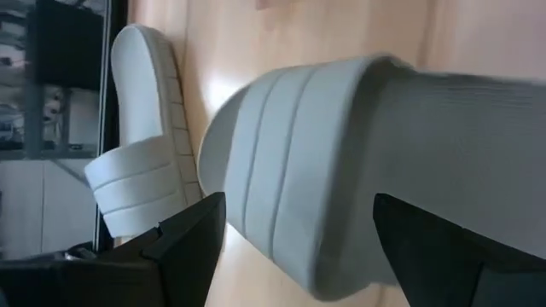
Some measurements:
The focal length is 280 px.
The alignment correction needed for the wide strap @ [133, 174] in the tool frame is 12.6 cm left and 3.5 cm down.
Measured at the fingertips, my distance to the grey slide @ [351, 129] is 3.6 cm.
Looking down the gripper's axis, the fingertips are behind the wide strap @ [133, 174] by 10.8 cm.
